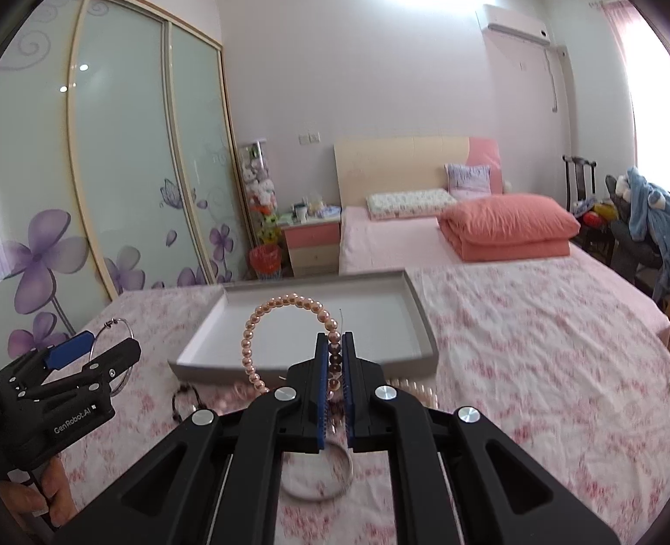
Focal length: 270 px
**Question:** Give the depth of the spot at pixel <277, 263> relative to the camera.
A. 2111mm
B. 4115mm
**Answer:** A.

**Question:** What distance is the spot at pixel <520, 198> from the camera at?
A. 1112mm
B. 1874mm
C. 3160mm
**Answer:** A.

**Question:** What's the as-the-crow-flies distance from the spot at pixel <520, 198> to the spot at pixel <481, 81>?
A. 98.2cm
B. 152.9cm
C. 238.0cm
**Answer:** B.

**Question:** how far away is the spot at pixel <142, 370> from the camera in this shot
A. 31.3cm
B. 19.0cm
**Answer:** A.

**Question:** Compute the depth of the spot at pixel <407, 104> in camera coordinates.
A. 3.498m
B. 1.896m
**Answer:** B.

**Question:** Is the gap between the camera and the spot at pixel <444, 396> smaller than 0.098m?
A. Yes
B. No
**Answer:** B.

